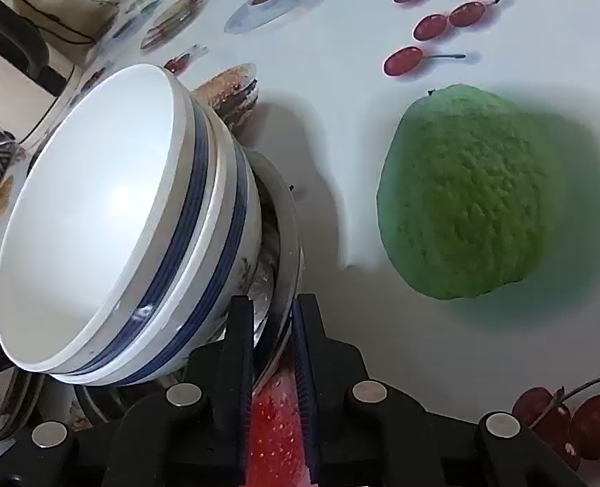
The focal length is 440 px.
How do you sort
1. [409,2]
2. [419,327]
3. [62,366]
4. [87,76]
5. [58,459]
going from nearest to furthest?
[58,459] → [62,366] → [419,327] → [409,2] → [87,76]

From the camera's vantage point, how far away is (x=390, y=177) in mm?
172

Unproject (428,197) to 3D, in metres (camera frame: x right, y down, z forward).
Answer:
(0.048, -0.016, 0.157)

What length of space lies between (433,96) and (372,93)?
3.3 cm

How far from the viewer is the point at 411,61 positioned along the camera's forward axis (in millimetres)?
189

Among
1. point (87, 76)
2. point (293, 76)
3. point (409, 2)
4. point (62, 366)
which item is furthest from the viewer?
point (87, 76)

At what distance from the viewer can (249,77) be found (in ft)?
0.855

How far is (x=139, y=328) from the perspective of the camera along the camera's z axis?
0.107m

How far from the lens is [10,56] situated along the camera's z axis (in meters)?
0.418

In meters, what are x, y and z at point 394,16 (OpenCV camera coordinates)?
(0.054, -0.121, 0.208)

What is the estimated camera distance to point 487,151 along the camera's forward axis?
150mm

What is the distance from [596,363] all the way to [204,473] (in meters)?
0.109

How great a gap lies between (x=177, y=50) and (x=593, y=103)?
335 millimetres

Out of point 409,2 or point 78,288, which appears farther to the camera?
point 409,2

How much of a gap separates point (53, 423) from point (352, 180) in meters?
0.147

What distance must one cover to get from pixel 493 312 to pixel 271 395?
0.087 meters

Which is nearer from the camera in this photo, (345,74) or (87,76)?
(345,74)

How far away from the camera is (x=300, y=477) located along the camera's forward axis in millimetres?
139

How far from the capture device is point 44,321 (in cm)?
14.2

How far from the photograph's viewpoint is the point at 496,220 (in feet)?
0.454

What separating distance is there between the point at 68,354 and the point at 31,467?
51 millimetres

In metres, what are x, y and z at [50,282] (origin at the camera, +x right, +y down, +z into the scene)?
(-0.100, 0.018, 0.154)

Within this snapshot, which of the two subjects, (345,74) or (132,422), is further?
(345,74)
